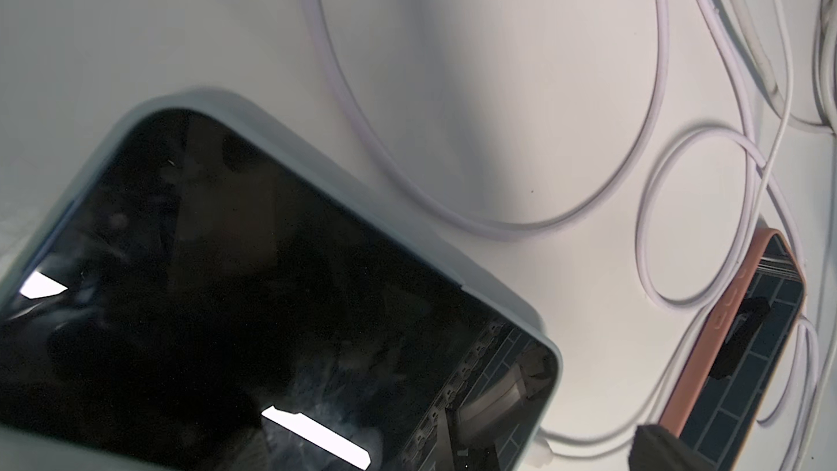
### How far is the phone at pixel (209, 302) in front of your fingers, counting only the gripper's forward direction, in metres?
Still 0.010 m.

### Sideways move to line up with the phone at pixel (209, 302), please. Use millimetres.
58 mm left, roughly.

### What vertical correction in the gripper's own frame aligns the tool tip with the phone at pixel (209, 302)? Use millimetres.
The gripper should go 27 mm up.

